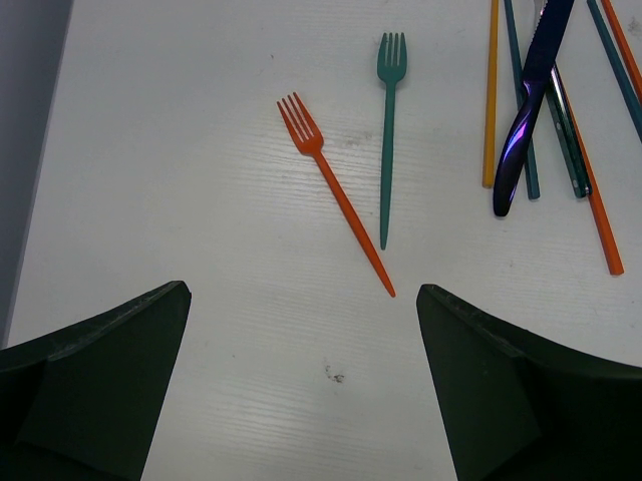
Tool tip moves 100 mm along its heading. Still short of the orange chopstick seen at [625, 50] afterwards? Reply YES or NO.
YES
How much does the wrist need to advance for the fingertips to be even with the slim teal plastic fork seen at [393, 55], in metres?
0.229 m
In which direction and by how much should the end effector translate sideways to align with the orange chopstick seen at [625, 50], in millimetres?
Right 239 mm
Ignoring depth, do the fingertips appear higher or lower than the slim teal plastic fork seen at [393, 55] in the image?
Lower
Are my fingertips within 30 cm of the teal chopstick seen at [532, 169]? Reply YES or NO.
YES
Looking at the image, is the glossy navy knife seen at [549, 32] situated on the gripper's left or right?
Right
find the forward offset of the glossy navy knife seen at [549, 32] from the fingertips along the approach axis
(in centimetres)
22.5 cm
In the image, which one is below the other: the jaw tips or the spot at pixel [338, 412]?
The spot at pixel [338, 412]
